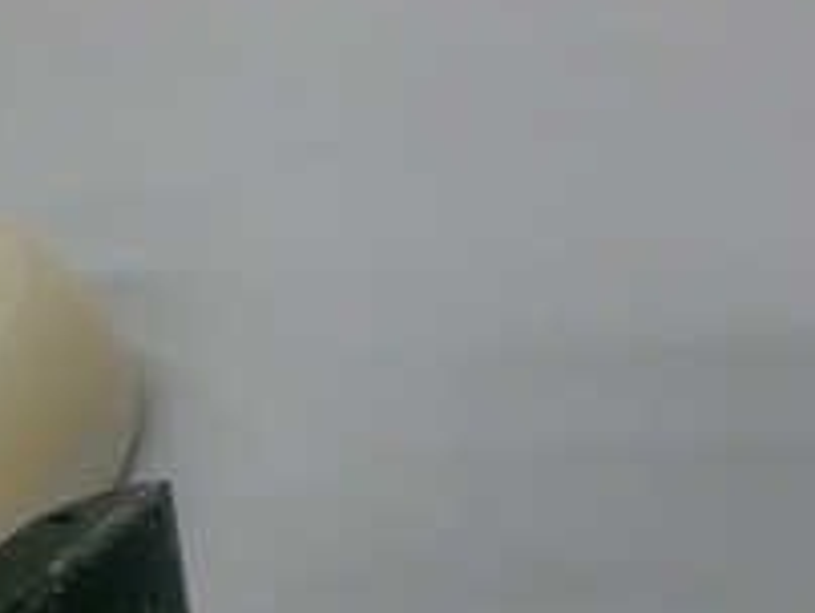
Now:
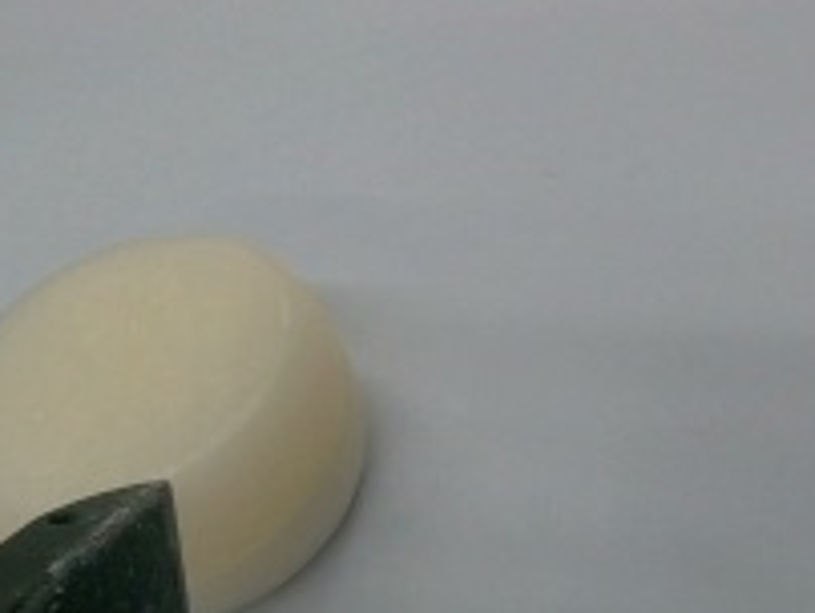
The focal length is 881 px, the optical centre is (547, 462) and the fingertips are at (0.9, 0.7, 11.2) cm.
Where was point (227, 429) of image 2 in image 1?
out of view
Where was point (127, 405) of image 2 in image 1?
out of view
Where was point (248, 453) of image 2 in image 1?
out of view
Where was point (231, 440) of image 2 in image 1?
out of view
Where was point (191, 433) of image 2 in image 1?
out of view
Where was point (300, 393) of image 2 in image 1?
[24, 361]
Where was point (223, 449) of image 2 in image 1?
out of view
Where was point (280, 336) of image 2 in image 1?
[6, 306]
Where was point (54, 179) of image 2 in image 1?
out of view
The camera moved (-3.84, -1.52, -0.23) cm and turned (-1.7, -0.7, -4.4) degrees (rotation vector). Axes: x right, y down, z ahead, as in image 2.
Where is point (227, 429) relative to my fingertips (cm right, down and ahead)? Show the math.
Same point in image 1: out of view, so can't triangulate
Estimated depth ≈ 12.9 cm
Right of the camera = (x - centre x) * depth / focal length = (227 - 547) * 12.9 / 881 = -4.7 cm
Down from the camera = (y - centre y) * depth / focal length = (429 - 462) * 12.9 / 881 = -0.5 cm
Offset = (right, down, depth) - fingertips = (-4.7, -0.5, 12.9) - (0.9, 0.7, 11.2) = (-5.6, -1.2, 1.7) cm
Is that point where the fingertips would close? no
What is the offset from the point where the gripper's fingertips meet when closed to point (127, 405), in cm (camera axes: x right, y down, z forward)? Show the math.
Same point in image 1: out of view, so can't triangulate
Estimated depth ≈ 13.3 cm
Right of the camera = (x - centre x) * depth / focal length = (127 - 547) * 13.3 / 881 = -6.3 cm
Down from the camera = (y - centre y) * depth / focal length = (405 - 462) * 13.3 / 881 = -0.9 cm
Offset = (right, down, depth) - fingertips = (-6.3, -0.9, 13.3) - (0.9, 0.7, 11.2) = (-7.2, -1.6, 2.1) cm
Is that point where the fingertips would close? no
